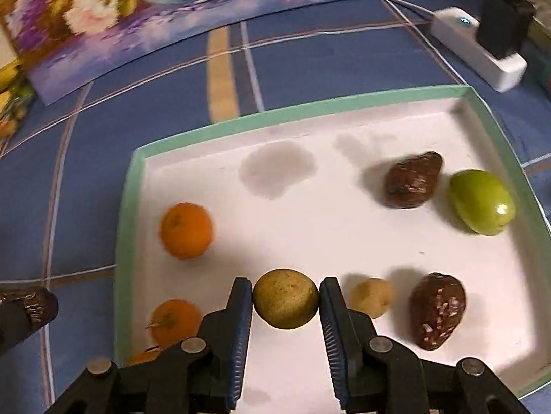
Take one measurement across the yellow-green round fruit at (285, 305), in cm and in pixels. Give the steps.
Actual size: about 2.4 cm
Endpoints: (285, 268), (285, 329)
Apparent size = 329 - 268 = 61 px
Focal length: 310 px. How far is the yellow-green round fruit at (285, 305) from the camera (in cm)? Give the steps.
Depth = focal length * actual size / apparent size = 310 * 2.4 / 61 = 12.2 cm
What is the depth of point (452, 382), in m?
0.07
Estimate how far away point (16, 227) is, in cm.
26.6
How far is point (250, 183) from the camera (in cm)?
23.4
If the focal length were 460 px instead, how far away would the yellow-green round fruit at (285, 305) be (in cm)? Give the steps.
Depth = focal length * actual size / apparent size = 460 * 2.4 / 61 = 18.1 cm
